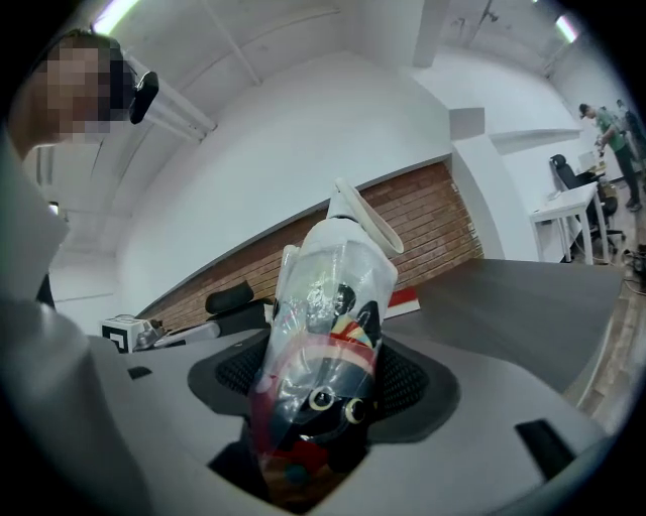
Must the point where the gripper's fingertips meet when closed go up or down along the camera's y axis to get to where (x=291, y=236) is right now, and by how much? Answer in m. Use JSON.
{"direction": "up", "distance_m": 0.203}

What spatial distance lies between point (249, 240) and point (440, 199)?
55.70 inches

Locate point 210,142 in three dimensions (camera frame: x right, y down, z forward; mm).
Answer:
(-1163, -1176, 1136)

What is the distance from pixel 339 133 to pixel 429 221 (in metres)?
0.869

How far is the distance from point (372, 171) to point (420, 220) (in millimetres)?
459

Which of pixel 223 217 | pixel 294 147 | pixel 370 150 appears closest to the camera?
pixel 370 150

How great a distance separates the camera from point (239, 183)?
104.6 cm

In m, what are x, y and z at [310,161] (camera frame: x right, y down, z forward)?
(-0.088, -0.639, 0.930)

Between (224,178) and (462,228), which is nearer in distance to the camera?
(462,228)

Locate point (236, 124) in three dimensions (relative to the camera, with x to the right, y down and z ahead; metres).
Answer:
(-0.832, -1.270, 1.072)

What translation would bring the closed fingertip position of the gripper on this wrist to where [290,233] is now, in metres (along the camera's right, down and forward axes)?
(-0.241, -0.226, 1.012)

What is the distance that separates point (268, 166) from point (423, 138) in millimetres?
1112

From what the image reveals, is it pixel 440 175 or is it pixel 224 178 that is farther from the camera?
pixel 224 178

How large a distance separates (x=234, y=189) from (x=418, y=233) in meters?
1.404

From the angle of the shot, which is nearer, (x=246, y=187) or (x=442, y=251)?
(x=442, y=251)

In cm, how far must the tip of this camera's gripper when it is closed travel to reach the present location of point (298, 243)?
102.6

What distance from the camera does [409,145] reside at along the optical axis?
0.798m

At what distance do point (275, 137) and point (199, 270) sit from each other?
1.323 meters

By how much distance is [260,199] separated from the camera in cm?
100.6

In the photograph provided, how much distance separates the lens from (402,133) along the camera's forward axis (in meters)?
0.801

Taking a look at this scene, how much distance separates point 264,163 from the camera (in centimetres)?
99.9

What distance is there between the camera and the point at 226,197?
1.073 meters

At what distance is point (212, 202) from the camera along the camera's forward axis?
3.637 ft

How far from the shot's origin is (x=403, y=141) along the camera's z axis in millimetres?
804

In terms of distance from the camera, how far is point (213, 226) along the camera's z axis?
1105mm

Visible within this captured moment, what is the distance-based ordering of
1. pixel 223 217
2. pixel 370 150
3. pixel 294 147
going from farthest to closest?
pixel 223 217
pixel 294 147
pixel 370 150

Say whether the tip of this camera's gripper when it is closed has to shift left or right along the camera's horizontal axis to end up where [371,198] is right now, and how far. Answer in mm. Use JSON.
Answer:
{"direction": "right", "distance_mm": 344}
